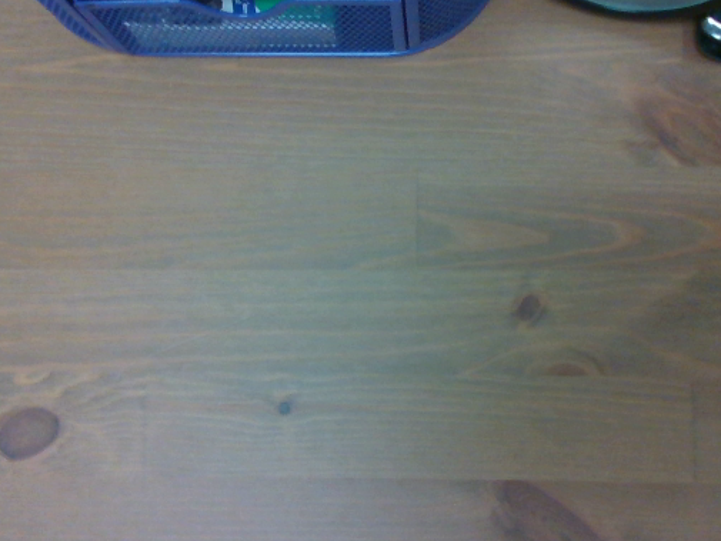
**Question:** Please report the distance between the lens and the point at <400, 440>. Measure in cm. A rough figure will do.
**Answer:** around 32 cm

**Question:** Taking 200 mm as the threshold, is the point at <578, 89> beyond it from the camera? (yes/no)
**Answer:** yes

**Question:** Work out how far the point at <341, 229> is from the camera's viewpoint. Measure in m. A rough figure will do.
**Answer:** around 0.33 m

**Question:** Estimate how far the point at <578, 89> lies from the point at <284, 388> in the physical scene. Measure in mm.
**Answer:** around 160 mm

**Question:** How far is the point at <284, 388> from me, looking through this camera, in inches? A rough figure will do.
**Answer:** around 13 in

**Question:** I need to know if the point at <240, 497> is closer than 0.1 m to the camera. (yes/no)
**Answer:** no

